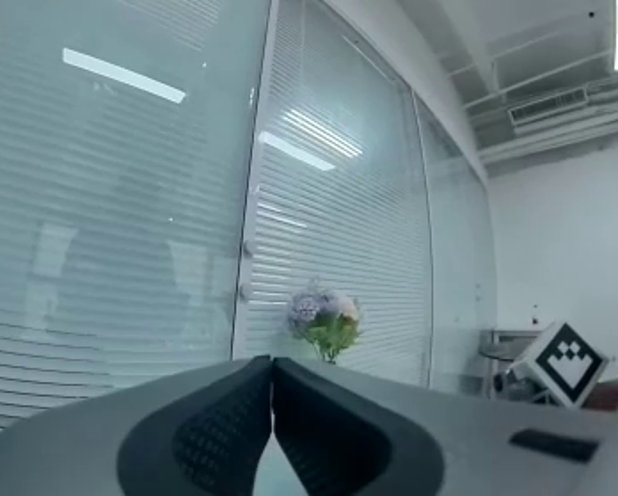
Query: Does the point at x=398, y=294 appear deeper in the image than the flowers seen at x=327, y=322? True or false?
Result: True.
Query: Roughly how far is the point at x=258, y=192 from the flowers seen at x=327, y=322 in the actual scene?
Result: Approximately 13.3 inches.
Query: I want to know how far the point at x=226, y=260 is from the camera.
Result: Approximately 22.2 inches.
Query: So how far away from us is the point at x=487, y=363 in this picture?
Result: Approximately 89.5 inches.
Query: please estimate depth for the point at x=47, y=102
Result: Approximately 12.1 inches.
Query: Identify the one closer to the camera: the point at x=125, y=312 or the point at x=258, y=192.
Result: The point at x=125, y=312.
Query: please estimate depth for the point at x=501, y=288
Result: Approximately 105.4 inches.
